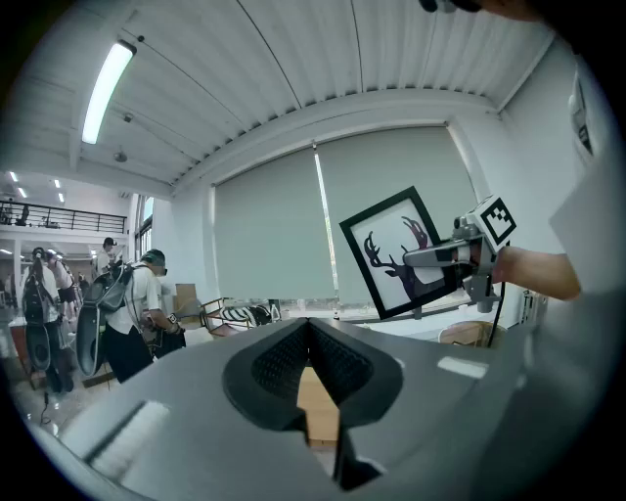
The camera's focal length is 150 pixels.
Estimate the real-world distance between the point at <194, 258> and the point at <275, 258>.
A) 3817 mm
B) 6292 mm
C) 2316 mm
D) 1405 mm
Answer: D)
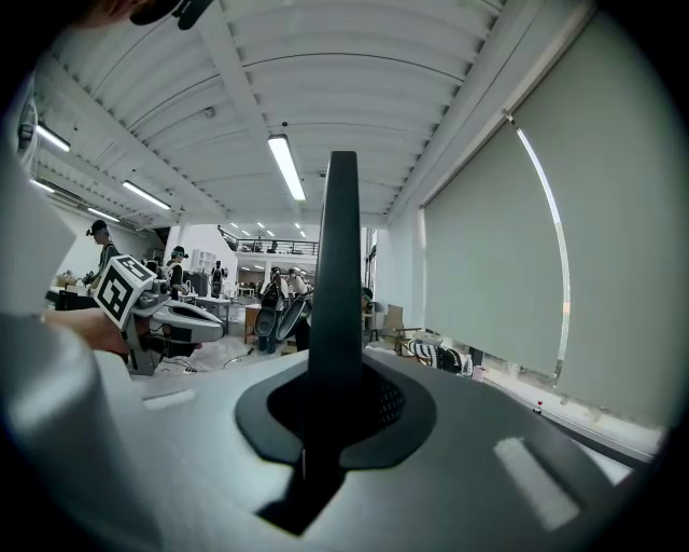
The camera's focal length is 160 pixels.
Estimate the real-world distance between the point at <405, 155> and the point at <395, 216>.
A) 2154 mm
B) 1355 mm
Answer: B)
